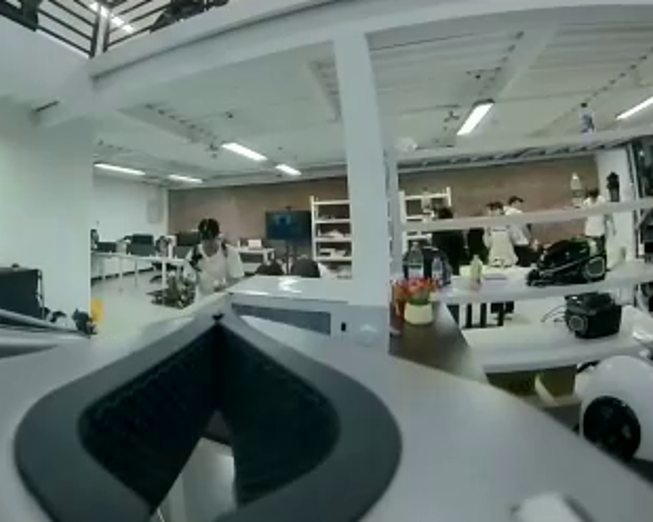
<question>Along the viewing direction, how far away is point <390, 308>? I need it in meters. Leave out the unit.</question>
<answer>1.58</answer>
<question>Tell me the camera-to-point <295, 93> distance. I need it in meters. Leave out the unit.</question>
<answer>3.07</answer>
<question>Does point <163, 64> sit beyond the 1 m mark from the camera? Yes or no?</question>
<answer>yes</answer>
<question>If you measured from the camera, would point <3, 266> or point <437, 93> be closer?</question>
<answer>point <3, 266></answer>
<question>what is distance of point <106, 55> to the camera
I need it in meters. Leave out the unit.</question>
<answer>1.94</answer>
